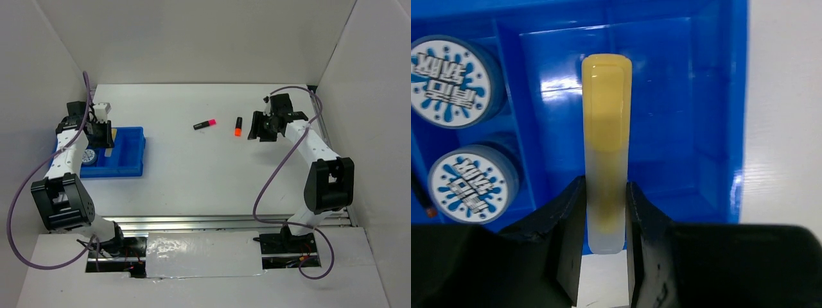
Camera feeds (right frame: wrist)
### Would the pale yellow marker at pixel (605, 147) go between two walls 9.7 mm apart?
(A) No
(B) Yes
(A) No

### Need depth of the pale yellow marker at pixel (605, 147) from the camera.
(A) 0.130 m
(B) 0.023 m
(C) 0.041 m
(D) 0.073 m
(A) 0.130 m

